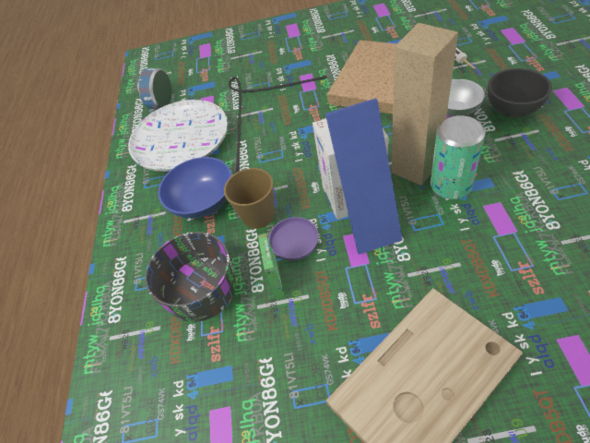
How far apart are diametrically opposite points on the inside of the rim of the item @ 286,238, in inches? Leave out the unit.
3.0
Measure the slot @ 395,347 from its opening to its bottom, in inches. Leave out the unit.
0.3
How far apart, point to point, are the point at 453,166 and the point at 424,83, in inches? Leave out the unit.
5.3
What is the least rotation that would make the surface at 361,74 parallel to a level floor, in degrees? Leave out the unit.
0
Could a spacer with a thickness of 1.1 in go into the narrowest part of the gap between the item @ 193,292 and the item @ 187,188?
Yes.
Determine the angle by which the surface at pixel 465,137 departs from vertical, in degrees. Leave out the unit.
90
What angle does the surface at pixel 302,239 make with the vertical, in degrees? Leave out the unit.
90
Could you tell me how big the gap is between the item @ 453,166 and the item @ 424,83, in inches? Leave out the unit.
0.3
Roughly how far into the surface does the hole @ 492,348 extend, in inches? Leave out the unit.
0.6
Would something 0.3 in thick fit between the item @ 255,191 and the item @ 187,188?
Yes.
